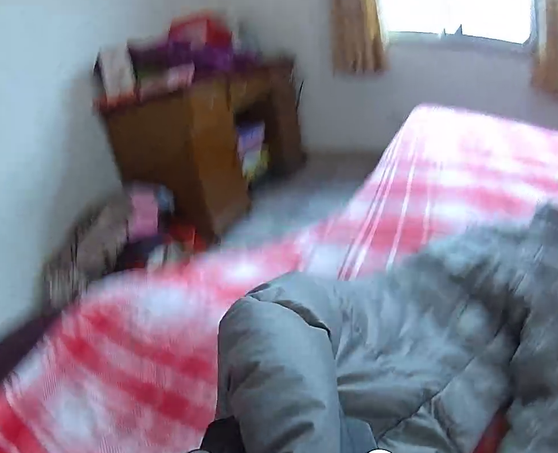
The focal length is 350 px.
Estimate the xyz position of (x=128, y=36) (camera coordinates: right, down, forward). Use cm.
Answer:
(-71.6, -96.3, 143.8)

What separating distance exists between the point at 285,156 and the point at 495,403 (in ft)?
6.00

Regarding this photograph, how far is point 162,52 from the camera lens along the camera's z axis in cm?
126.4

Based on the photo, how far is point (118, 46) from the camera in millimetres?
1242

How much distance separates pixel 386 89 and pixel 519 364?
1883mm

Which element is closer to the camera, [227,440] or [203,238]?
[227,440]

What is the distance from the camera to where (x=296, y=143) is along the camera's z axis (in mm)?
2032

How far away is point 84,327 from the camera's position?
330 millimetres

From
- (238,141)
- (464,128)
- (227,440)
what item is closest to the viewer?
(227,440)

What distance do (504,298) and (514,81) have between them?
5.962 ft

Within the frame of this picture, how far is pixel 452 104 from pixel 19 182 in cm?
204.8

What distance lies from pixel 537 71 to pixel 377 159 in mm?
1104

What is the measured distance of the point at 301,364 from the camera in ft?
0.30

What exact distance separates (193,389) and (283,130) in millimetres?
1748

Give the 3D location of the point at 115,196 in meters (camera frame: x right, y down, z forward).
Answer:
(-0.664, -0.144, 1.342)

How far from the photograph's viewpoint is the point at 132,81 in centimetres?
131.9

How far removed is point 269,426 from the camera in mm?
75

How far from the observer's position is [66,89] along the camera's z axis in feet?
4.01

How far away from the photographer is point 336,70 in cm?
186.9

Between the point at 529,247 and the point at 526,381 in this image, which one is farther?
the point at 529,247

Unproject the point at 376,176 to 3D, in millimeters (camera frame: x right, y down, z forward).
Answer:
(172, -94, 615)

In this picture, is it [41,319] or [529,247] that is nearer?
[529,247]

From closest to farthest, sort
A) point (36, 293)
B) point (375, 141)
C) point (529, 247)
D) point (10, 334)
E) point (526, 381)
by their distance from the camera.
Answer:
1. point (526, 381)
2. point (529, 247)
3. point (10, 334)
4. point (36, 293)
5. point (375, 141)
